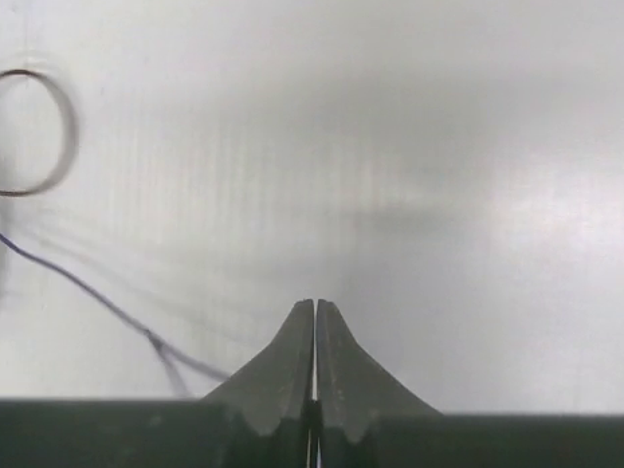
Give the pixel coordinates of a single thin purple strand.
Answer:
(87,287)

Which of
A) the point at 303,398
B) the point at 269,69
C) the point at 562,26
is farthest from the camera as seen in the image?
the point at 269,69

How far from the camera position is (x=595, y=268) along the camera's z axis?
0.546 feet

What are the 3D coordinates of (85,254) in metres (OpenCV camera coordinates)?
(-0.091, 0.008, 0.209)

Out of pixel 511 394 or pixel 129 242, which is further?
pixel 129 242

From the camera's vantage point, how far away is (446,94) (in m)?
0.173

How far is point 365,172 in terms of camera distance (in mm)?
181

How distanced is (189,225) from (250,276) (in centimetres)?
3.0

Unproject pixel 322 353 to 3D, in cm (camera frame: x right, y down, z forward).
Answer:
(0.2, 2.4, 10.3)

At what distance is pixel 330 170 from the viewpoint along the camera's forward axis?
18.4cm

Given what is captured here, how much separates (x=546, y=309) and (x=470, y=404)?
0.042 metres

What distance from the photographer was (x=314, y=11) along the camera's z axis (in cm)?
18.1

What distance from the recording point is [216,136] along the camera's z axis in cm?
19.3

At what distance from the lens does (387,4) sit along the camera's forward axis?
0.175m

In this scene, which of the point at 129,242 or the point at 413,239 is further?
the point at 129,242

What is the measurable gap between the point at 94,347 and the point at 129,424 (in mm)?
199

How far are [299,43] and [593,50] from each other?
0.094 meters

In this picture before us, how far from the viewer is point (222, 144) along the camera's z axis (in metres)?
0.192
